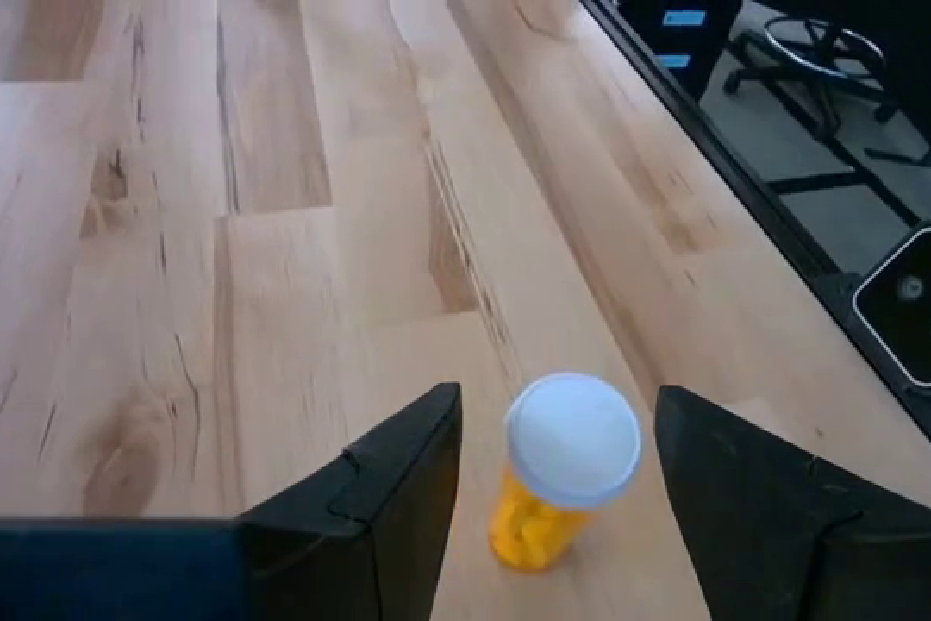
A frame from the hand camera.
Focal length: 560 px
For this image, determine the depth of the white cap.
4.2 in

